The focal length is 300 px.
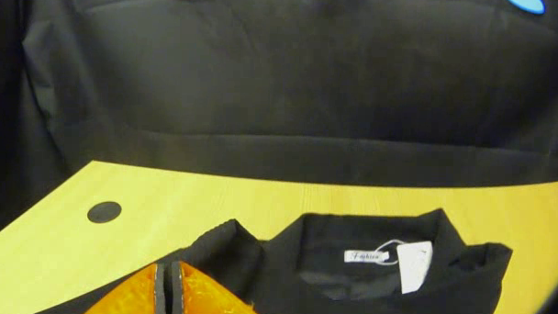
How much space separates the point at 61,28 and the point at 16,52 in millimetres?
227

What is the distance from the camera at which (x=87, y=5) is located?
0.55 meters

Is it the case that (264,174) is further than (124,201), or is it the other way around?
(264,174)

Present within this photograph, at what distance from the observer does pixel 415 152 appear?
0.63 metres

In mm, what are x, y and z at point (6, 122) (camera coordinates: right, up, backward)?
(-799, 129, -632)

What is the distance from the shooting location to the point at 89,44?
600 mm

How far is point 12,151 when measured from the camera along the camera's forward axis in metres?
0.66

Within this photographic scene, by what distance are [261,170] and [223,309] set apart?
2.013 feet

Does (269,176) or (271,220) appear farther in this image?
(269,176)

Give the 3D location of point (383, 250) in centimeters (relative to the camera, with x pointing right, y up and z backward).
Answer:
(13.0, -11.6, -32.4)

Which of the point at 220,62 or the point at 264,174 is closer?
the point at 220,62

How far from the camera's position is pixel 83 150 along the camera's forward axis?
756 millimetres

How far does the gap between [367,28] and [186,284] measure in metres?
0.58

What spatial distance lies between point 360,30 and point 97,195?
1.893 feet

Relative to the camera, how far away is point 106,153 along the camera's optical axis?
751mm

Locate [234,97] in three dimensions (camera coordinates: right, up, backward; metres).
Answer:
(-0.091, 0.144, -0.635)

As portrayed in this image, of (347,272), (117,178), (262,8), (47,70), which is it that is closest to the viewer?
(347,272)

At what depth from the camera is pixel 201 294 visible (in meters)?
0.10

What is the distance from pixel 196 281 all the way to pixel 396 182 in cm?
63.8

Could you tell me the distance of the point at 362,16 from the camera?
0.52 metres

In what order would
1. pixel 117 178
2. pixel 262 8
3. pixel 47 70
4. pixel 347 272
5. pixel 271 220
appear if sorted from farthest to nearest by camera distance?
pixel 47 70, pixel 262 8, pixel 117 178, pixel 271 220, pixel 347 272

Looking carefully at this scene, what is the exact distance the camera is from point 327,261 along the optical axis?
316 millimetres

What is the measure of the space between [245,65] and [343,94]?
0.691 ft
